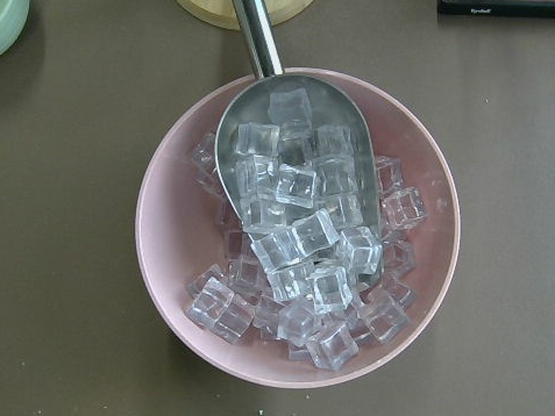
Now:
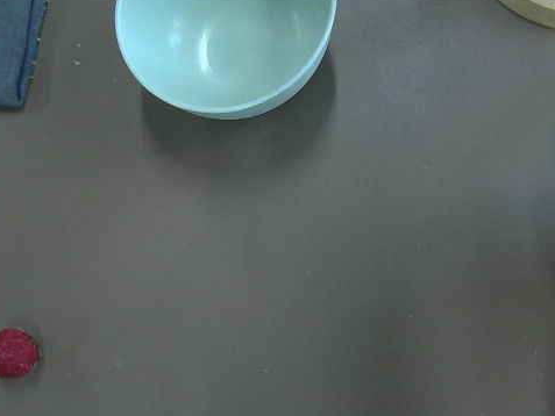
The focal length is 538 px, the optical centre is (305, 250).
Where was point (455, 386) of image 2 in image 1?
[105, 285]
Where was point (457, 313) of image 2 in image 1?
[114, 231]
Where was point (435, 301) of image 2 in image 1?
[99, 222]
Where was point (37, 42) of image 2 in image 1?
out of view
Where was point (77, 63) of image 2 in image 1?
out of view
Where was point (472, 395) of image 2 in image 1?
[116, 293]
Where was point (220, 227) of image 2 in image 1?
out of view
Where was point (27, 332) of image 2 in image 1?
out of view
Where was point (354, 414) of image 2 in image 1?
[27, 304]
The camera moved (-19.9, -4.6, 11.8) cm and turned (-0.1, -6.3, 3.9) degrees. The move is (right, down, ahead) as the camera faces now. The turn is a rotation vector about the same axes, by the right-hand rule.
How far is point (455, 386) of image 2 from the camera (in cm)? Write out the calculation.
In image 1: (105, 285)
Lens distortion: small
Corrected for the turn = (105, 285) rotated by (0.1, 6.3, -3.9) degrees = (173, 294)
Shift in x = 173 − 455 = -282 px
Pixels from centre = 173 − 305 = -132 px
Depth = (focal length × move right − pixels from centre × move ahead) / shift = (538 × (-19.9) − (-132) × 11.8) / (-282) = (-10706.2 − (-1557.6)) / (-282) = -9148.6 / (-282) = 32.4 cm
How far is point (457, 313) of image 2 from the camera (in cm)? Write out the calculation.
In image 1: (114, 231)
Lens distortion: small
Corrected for the turn = (114, 231) rotated by (0.1, 6.3, -3.9) degrees = (177, 241)
Shift in x = 177 − 457 = -280 px
Pixels from centre = 177 − 305 = -128 px
Depth = (focal length × move right − pixels from centre × move ahead) / shift = (538 × (-19.9) − (-128) × 11.8) / (-280) = (-10706.2 − (-1510.4)) / (-280) = -9195.8 / (-280) = 32.8 cm
